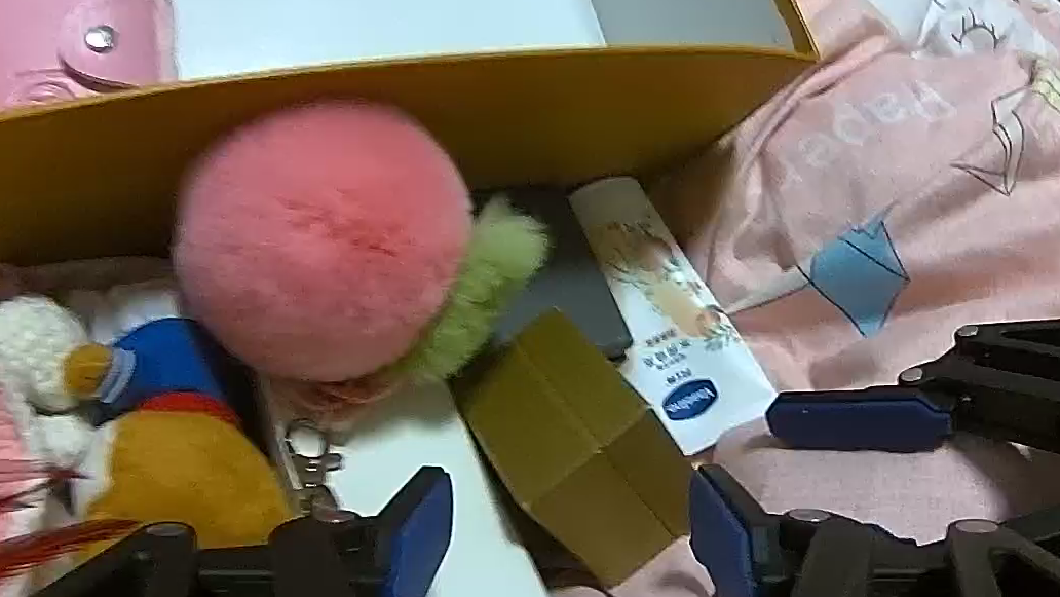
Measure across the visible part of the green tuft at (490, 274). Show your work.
Real size: about 5.2 cm
Edges: (434, 379), (523, 214)
Size in the image = sqrt((523 - 434)^2 + (379 - 214)^2) = 187 px
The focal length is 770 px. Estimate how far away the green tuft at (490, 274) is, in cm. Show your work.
Distance = focal length * real size / size in the image = 770 * 5.2 / 187 = 21.4 cm
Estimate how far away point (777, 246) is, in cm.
30.2
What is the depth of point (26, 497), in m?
0.137
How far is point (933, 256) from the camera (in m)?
0.266
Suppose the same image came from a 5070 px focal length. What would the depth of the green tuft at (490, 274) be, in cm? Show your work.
Distance = focal length * real size / size in the image = 5070 * 5.2 / 187 = 141.0 cm
